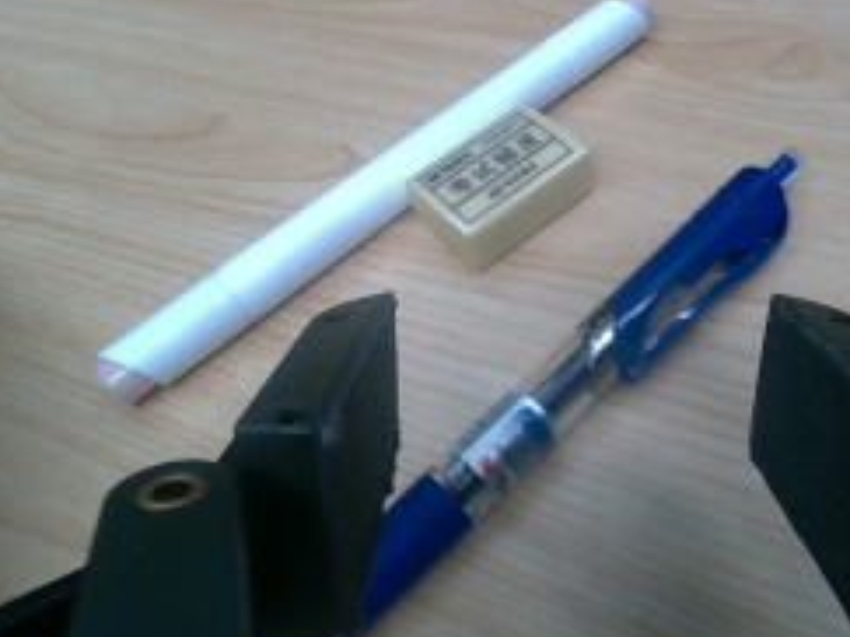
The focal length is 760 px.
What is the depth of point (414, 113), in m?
0.18
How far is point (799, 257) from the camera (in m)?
0.15
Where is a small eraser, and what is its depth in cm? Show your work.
Pixel: (501, 187)
Opposite edges: (435, 232), (570, 138)
Size in the image = √((570 − 435)² + (232 − 138)²) = 165 px
Real size ≈ 3.3 cm
Depth = focal length × real size / size in the image = 760 × 3.3 / 165 = 15.2 cm
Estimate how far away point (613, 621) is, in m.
0.12
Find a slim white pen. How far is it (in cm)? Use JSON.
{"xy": [176, 337], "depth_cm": 14.5}
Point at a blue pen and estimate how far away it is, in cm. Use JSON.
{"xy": [729, 239], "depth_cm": 13.9}
